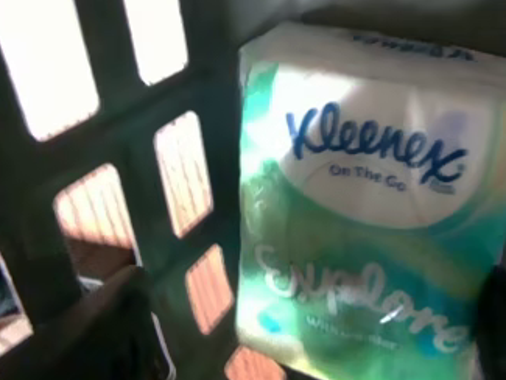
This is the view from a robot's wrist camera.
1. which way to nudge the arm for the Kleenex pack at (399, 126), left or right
right
